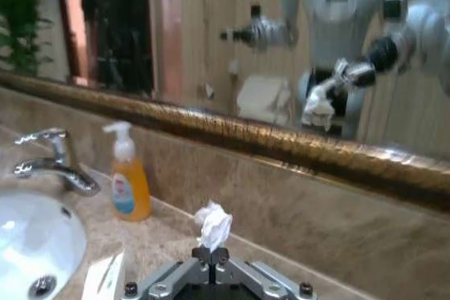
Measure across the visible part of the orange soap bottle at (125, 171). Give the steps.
Real size: about 6.5 cm
Endpoints: (111, 174), (143, 169)
Size in the image = sqrt((143 - 111)^2 + (174 - 169)^2) = 32 px
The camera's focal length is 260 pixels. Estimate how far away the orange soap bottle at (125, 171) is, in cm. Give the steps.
Distance from the camera = focal length * real size / size in the image = 260 * 6.5 / 32 = 52.8 cm
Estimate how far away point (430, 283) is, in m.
0.349
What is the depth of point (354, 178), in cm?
36.7
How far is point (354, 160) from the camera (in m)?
0.348
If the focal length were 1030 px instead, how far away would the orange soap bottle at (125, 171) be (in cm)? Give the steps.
Distance from the camera = focal length * real size / size in the image = 1030 * 6.5 / 32 = 209.2 cm
